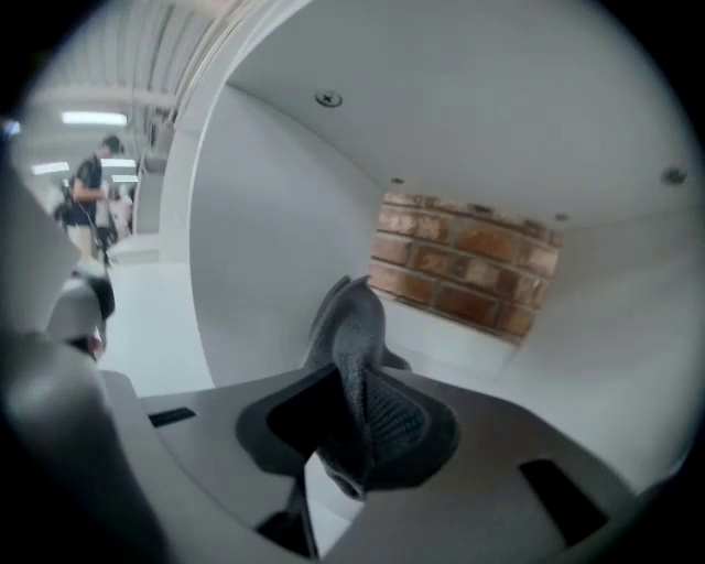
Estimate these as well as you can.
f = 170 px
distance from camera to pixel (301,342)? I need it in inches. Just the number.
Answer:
6.7
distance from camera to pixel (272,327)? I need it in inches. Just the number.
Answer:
5.1
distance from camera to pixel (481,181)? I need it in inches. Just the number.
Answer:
4.5
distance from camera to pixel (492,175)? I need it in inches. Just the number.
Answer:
3.9
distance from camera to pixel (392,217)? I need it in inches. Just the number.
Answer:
12.4
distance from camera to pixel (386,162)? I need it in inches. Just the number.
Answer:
5.3
